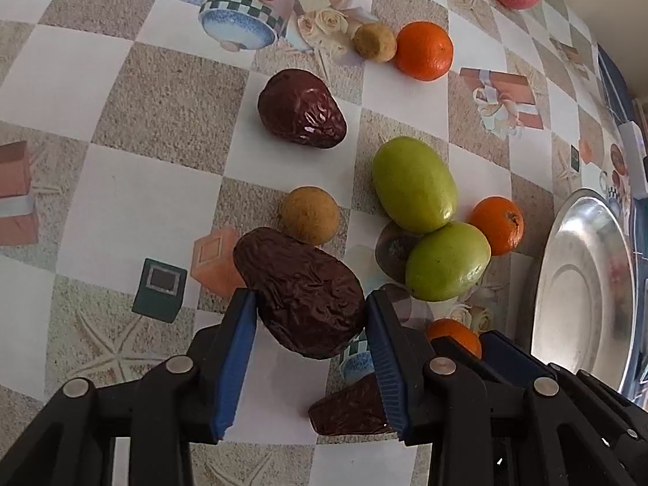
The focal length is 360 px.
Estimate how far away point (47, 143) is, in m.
0.13
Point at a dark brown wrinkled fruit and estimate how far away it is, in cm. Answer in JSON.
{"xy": [311, 299], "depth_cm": 11.9}
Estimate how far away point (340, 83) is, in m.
0.19
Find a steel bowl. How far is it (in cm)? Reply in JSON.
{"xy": [584, 296], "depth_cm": 24.9}
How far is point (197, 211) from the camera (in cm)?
15.1
